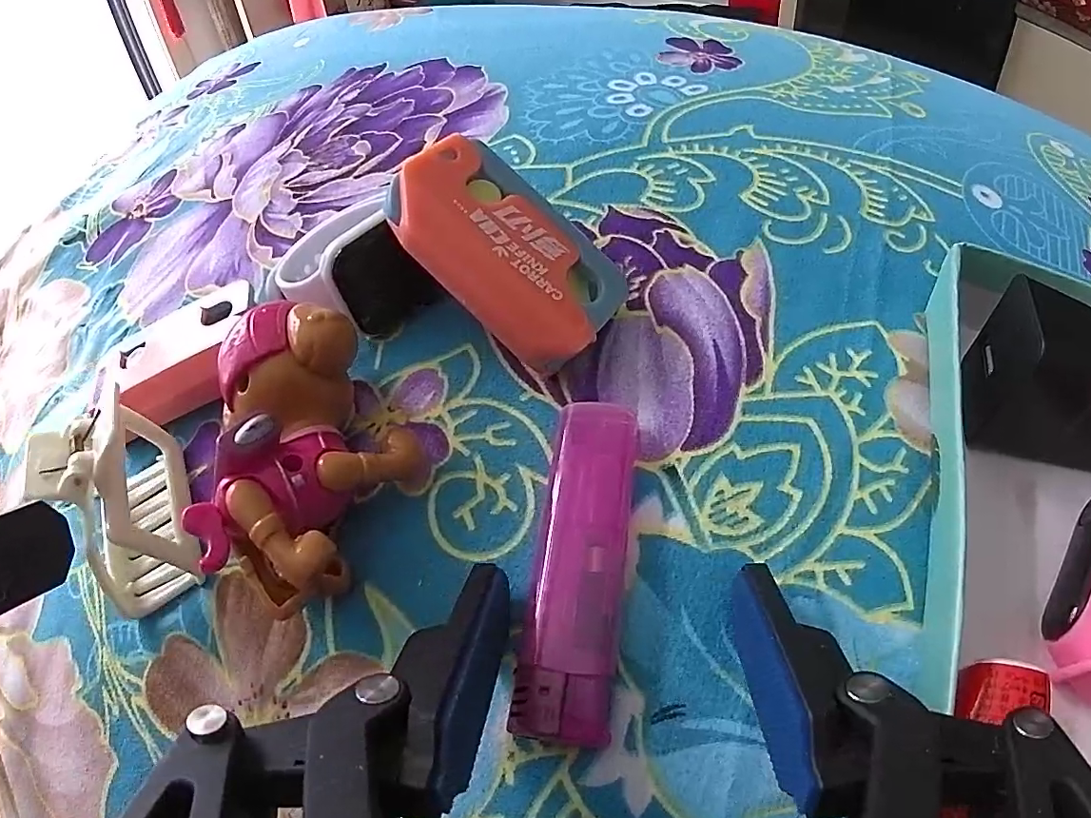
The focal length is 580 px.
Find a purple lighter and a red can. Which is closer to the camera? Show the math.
Purple lighter: at (580, 566), depth ≈ 12.0 cm
Red can: at (999, 699), depth ≈ 8.6 cm
Depths: 8.6 < 12.0
Closer: red can
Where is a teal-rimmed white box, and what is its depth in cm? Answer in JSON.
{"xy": [946, 385], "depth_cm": 12.5}
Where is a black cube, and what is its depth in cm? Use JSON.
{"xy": [1061, 385], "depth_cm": 10.8}
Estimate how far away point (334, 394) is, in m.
0.130
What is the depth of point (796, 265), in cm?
17.9
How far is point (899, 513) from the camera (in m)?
0.132
